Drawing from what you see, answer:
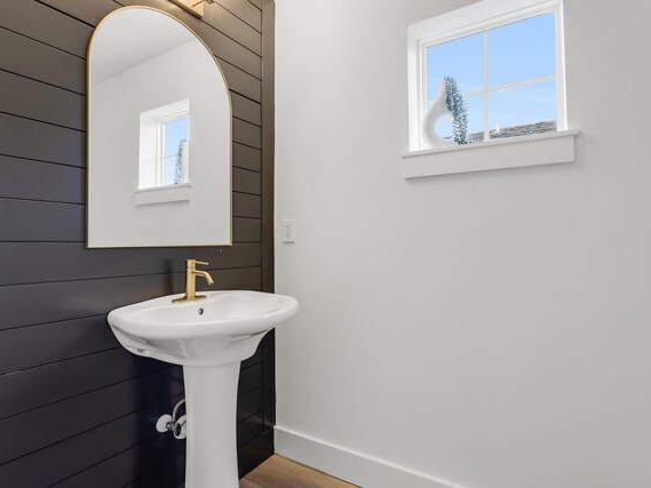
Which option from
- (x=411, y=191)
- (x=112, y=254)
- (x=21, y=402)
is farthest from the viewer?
(x=411, y=191)

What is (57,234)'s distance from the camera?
1.06 m

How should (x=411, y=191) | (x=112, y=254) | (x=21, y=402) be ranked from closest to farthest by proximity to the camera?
(x=21, y=402) < (x=112, y=254) < (x=411, y=191)

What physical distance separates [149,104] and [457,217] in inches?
46.7

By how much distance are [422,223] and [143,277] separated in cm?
102

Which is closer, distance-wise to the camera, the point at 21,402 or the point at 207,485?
the point at 21,402

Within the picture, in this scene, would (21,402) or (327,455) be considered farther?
(327,455)

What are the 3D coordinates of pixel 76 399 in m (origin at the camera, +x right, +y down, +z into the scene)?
(-0.72, 0.45, 1.09)

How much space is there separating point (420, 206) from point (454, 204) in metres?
0.13

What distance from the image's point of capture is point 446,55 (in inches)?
59.2

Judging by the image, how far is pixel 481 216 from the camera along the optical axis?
131 cm

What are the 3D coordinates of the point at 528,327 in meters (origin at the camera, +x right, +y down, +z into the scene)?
(0.68, 0.28, 1.23)

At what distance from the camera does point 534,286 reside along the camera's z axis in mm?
1220

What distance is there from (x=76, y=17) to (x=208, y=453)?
1.39m

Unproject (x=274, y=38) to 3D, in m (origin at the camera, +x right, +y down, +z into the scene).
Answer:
(-0.25, -1.02, 1.84)

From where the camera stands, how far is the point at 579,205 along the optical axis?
1.15 metres

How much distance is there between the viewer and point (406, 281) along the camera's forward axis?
4.77 ft

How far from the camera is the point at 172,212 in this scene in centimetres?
142

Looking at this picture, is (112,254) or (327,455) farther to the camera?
(327,455)

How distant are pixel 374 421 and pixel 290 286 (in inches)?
27.3

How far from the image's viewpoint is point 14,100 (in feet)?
3.19

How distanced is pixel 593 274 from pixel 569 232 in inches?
5.8

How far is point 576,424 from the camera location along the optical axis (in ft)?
3.81
